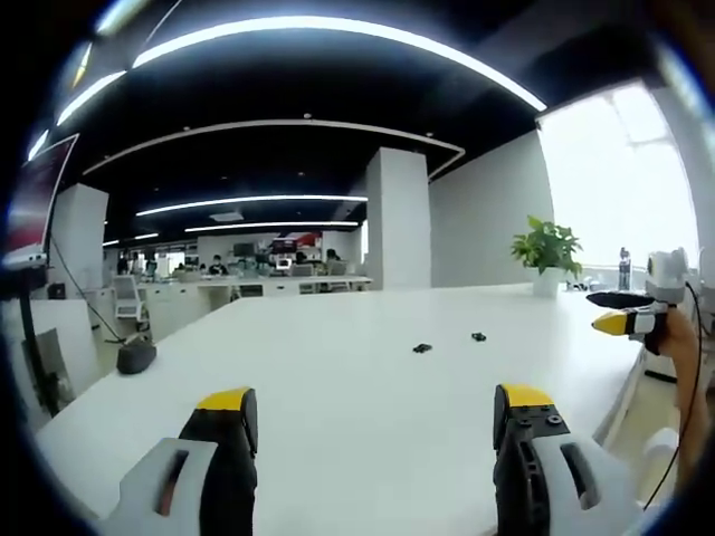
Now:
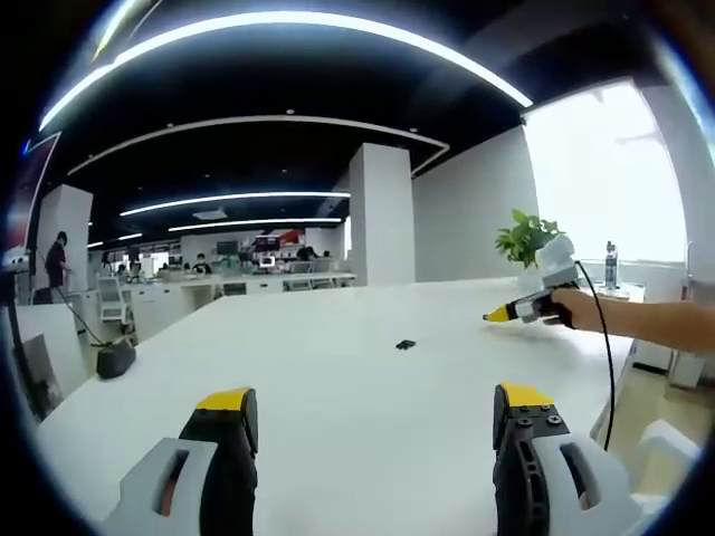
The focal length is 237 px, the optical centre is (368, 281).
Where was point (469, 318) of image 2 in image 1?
[482, 324]
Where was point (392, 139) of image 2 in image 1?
[409, 143]
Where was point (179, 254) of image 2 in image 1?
[195, 254]
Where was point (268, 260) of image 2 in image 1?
[285, 262]
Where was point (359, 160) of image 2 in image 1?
[376, 164]
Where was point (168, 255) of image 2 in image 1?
[184, 255]
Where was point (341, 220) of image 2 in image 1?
[358, 224]
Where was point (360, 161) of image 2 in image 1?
[377, 165]
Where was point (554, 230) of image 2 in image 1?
[569, 236]
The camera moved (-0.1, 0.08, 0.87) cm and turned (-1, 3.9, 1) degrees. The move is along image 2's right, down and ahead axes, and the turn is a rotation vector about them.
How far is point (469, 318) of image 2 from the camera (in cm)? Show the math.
Same point in image 1: (482, 324)
Lens distortion: too large to triangulate
Depth by eye ~ 48.4 cm
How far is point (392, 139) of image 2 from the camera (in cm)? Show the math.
Same point in image 1: (409, 143)
Lens distortion: too large to triangulate
Depth by eye ~ 322.9 cm
